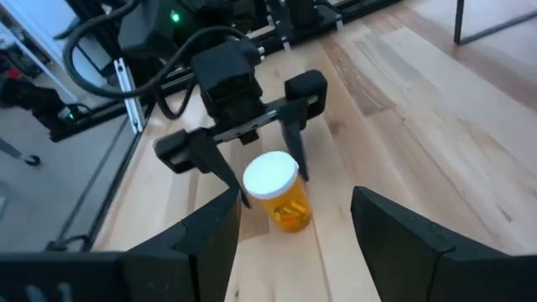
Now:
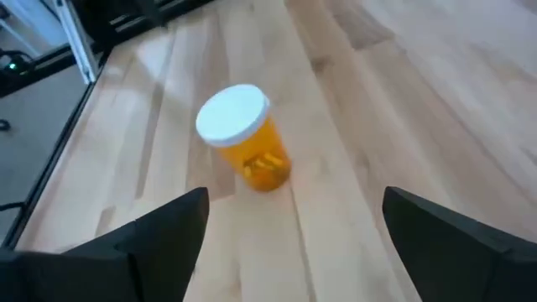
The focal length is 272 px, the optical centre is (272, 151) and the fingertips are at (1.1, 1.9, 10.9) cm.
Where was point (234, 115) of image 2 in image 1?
[272, 176]
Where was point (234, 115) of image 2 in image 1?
[272, 175]
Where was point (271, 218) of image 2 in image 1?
[298, 254]
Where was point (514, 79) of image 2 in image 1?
[489, 146]
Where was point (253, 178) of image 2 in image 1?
[283, 221]
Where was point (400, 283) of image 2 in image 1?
out of view
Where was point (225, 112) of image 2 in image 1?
[265, 173]
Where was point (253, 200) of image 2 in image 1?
[283, 239]
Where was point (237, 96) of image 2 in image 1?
[273, 160]
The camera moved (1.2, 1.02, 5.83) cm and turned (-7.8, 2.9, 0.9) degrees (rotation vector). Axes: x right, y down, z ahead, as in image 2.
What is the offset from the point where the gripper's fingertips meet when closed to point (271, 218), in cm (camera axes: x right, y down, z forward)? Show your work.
Same point in image 1: (298, 254)
Lens distortion: small
Corrected for the turn = (298, 254) rotated by (7.8, -2.9, -0.9) degrees = (285, 213)
Parallax in x = 285 - 271 = 14 px
Pixels from centre = 285 - 272 = 13 px
Depth = (focal length · move right - pixels from centre · move ahead) / parallax = (272 · 1.2 - 13 · 5.83) / 14 = (326.4 - 75.79) / 14 = 250.61 / 14 = 17.9 cm
Right of the camera = (x - centre x) · depth / focal length = (271 - 272) · 17.9 / 272 = -0.1 cm
Down from the camera = (y - centre y) · depth / focal length = (218 - 151) · 17.9 / 272 = 4.4 cm
From the fingertips = (right, down, depth) - fingertips = (-0.1, 4.4, 17.9) - (1.1, 1.9, 10.9) = (-1.2, 2.5, 7.0) cm
Is that point where the fingertips would close? no
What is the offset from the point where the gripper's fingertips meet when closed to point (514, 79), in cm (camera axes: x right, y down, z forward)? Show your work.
Same point in image 1: (489, 146)
Lens distortion: small
Corrected for the turn = (489, 146) rotated by (7.8, -2.9, -0.9) degrees = (469, 106)
Parallax in x = 469 - 514 = -45 px
Pixels from centre = 469 - 272 = 197 px
Depth = (focal length · move right - pixels from centre · move ahead) / parallax = (272 · 1.2 - 197 · 5.83) / (-45) = (326.4 - 1148.51) / (-45) = -822.11 / (-45) = 18.3 cm
Right of the camera ≈ 16.6 cm
Down from the camera ≈ -5.0 cm
From the fingertips = (right, down, depth) - fingertips = (16.6, -5.0, 18.3) - (1.1, 1.9, 10.9) = (15.5, -6.9, 7.4) cm
Is that point where the fingertips would close? no
